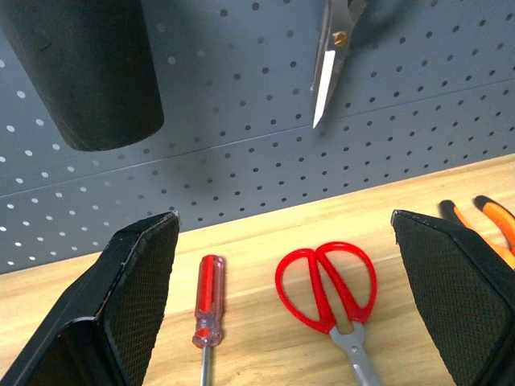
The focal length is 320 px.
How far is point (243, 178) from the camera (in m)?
0.334
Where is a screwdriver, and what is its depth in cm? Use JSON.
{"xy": [209, 310], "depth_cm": 26.6}
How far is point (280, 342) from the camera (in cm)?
25.1
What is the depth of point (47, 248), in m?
0.352
